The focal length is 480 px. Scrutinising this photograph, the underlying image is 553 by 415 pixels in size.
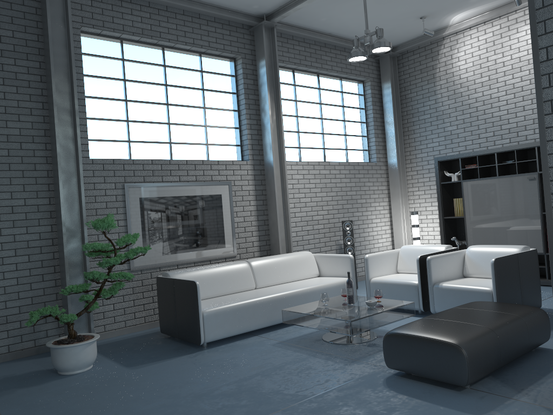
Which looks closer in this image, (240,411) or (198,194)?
(240,411)

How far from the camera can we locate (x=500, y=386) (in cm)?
313

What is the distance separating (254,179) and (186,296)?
2500 mm

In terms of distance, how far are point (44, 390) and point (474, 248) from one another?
14.6ft

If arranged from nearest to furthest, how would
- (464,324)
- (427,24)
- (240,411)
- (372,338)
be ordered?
1. (240,411)
2. (464,324)
3. (372,338)
4. (427,24)

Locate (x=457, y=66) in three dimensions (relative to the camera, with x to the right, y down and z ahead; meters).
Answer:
(2.93, -2.28, 7.77)

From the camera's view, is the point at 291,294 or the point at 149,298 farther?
the point at 149,298

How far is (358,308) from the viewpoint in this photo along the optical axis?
4464 mm

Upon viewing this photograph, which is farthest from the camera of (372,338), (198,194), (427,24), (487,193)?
(427,24)

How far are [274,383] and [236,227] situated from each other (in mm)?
3217

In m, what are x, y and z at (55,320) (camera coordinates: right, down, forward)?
(-2.30, 1.18, 5.00)

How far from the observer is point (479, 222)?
6.99m

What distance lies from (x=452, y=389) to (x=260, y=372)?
1434 millimetres

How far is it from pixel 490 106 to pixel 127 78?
5.34 metres

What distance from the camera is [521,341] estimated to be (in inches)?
136

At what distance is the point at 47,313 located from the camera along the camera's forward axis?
4.11 m

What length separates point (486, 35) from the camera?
737cm

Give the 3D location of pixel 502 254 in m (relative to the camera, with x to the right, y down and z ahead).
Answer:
(2.39, 0.50, 5.06)

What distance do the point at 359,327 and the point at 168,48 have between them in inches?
169

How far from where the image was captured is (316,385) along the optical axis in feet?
11.2

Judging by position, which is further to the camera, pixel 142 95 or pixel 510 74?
pixel 510 74

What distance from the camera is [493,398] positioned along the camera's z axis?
2.95 metres

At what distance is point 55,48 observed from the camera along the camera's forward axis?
4.96 metres
